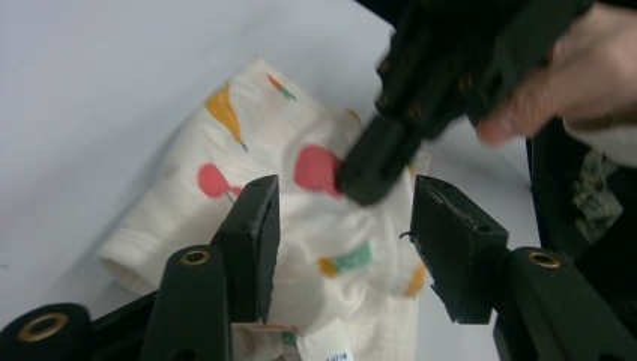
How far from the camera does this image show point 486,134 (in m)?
0.160

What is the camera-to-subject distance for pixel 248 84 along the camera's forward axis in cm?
19.8

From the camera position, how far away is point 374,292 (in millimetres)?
152

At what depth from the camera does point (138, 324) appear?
0.061 m

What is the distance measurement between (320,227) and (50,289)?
10.0 cm

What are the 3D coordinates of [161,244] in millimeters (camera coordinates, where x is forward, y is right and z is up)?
(101, -49, -20)

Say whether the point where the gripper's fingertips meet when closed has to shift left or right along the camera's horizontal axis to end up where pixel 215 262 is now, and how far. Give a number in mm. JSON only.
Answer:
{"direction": "left", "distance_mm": 29}

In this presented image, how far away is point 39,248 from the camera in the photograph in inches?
4.44

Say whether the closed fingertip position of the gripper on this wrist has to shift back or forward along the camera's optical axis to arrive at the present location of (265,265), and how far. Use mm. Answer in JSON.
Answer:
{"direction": "back", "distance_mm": 36}

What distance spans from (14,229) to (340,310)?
0.120 meters

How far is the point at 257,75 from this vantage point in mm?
210

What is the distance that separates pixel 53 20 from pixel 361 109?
0.633 feet

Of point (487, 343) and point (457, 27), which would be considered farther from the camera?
point (487, 343)

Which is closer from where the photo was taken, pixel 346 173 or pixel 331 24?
pixel 346 173

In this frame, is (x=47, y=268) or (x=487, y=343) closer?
(x=47, y=268)

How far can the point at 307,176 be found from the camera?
16.4cm

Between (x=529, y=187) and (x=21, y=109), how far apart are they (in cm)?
36.0

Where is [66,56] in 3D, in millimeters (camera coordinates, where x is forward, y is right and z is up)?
(162, -126, 62)

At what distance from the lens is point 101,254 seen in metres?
0.103

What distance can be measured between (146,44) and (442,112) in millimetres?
171

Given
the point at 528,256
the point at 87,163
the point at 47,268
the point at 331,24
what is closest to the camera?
the point at 528,256

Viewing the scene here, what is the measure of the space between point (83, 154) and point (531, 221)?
305 millimetres

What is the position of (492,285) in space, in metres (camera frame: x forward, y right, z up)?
(0.072, 0.039, -0.023)

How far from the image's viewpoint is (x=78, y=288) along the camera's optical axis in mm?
111

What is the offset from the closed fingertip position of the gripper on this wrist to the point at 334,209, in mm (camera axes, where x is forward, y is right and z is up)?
(42, -2, -6)

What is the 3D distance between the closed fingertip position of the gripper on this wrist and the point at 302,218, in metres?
0.039

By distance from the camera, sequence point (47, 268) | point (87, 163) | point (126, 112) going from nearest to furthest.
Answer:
point (47, 268)
point (87, 163)
point (126, 112)
